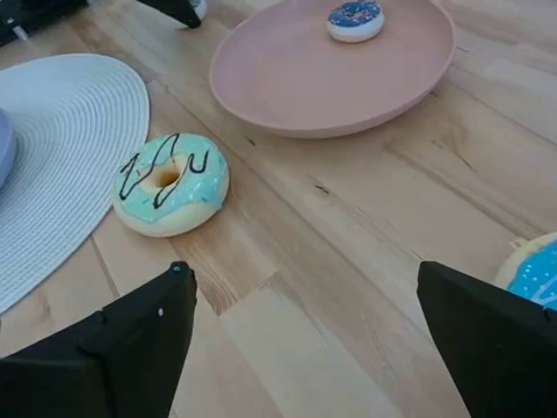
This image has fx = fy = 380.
[request] How far does pixel (121, 203) lie from the point of view of this shot, in millimeters? Just the number.
[reply] 244
[request] Range to the green donut at (171, 181), in millimeters? Just the number.
[reply] 260
[request] Can you tell how far pixel (77, 85) is from the camera, in millimeters? Just the number.
[reply] 399
